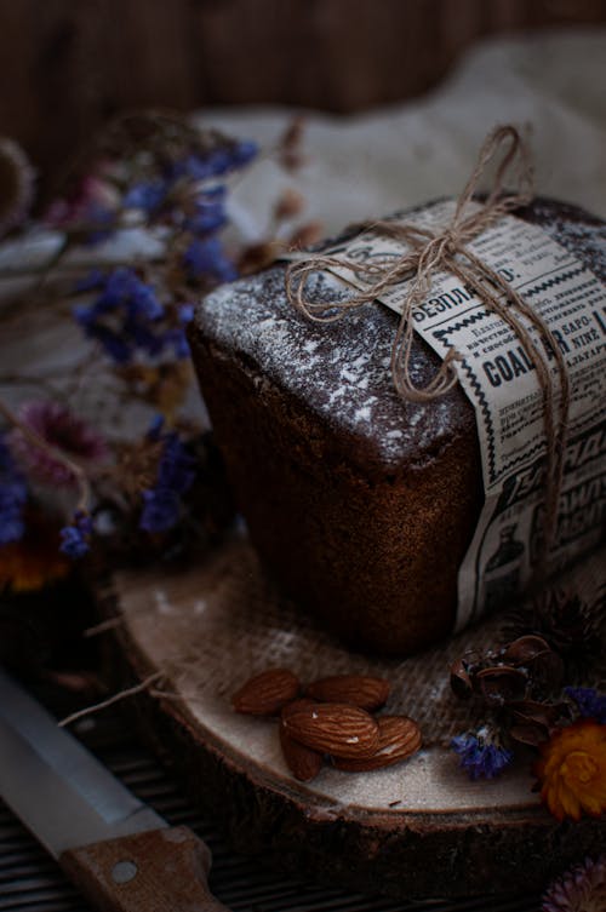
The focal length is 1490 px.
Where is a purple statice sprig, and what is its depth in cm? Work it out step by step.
Pixel: (131, 319)
Endpoints: (80, 286), (187, 353)
Span in the image = √((187 - 80)² + (353 - 286)²) = 126 px
True span ≈ 3.7 cm
Depth = focal length · true span / span in the image = 1490 · 3.7 / 126 = 43.8 cm
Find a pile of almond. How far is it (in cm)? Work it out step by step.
Pixel: (329, 722)
Endpoints: (234, 695), (418, 746)
Span in the image = √((418 - 234)² + (746 - 695)²) = 191 px
True span ≈ 4.8 cm
Depth = focal length · true span / span in the image = 1490 · 4.8 / 191 = 37.4 cm
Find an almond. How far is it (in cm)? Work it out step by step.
Pixel: (333, 729)
Endpoints: (283, 720), (377, 736)
Span in the image = √((377 - 283)² + (736 - 720)²) = 95 px
True span ≈ 2.4 cm
Depth = focal length · true span / span in the image = 1490 · 2.4 / 95 = 37.6 cm
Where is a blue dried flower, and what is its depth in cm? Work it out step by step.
Pixel: (167, 485)
Endpoints: (156, 532), (177, 435)
Span in the image = √((177 - 156)² + (532 - 435)²) = 99 px
True span ≈ 2.8 cm
Depth = focal length · true span / span in the image = 1490 · 2.8 / 99 = 42.1 cm
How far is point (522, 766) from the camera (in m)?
0.371
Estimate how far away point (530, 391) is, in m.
0.364
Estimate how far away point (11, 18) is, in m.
0.553
